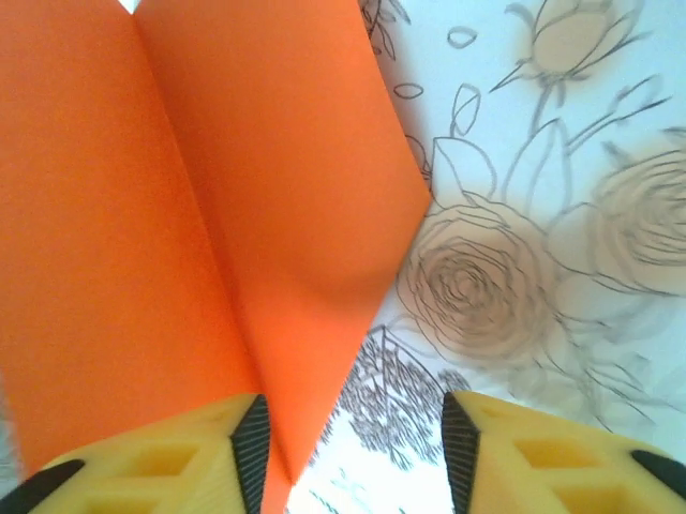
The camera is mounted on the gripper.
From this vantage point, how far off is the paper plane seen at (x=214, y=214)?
Roughly 0.136 meters from the viewpoint.
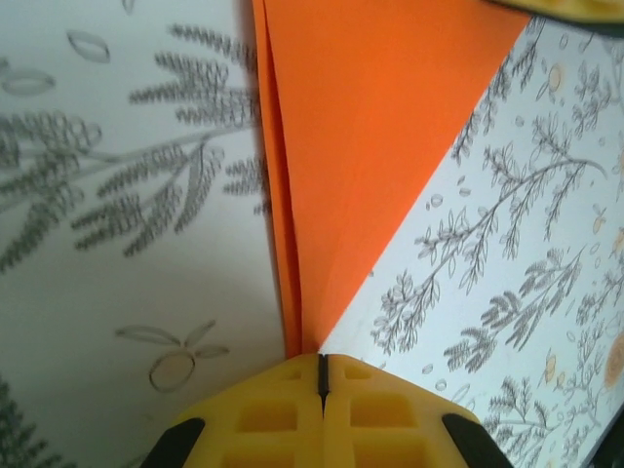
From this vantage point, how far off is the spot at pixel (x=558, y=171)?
Roughly 0.155 meters from the viewpoint.
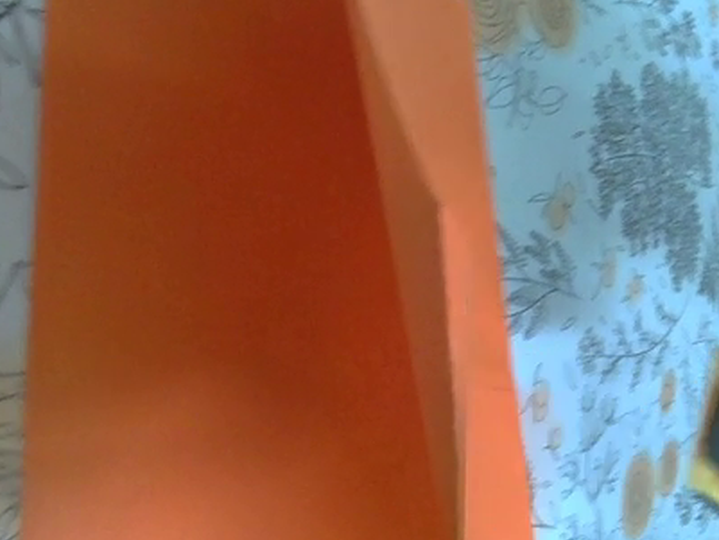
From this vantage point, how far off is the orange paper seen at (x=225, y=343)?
Roughly 0.130 meters from the viewpoint.
